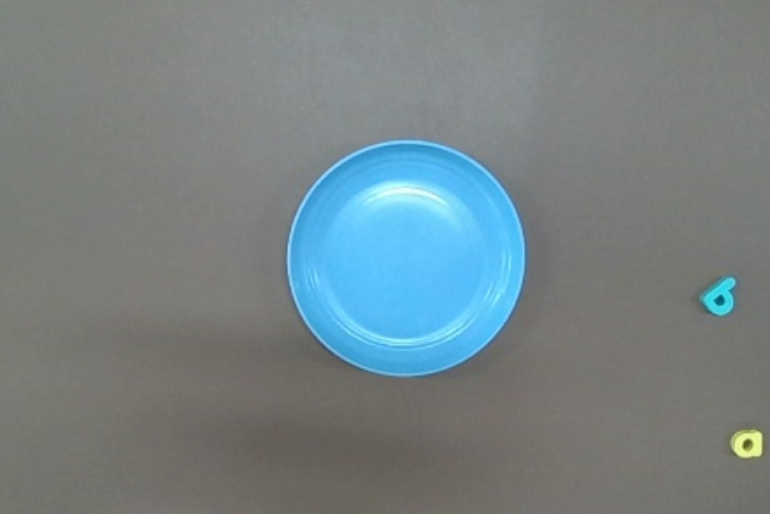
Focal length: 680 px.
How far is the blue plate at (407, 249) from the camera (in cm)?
56.0
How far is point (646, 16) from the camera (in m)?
0.554
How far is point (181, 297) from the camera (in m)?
0.596
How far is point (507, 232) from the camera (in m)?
0.565
